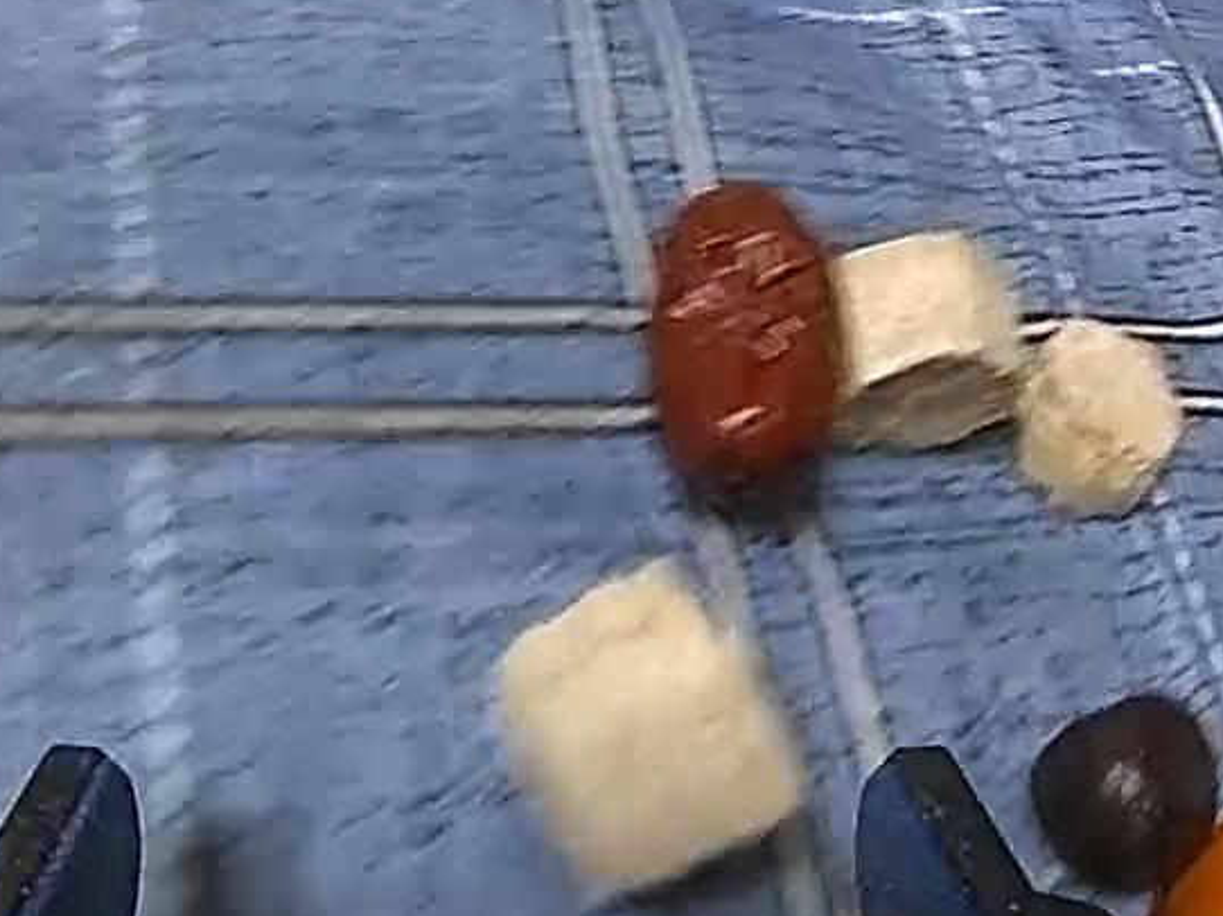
Input: Compared to 0.06 m, is the small date seen at [738, 328] wider? True or false?
Output: false
Input: Camera distance of the small date seen at [738, 328]? Tell me briefly.
Output: Around 0.172 m.
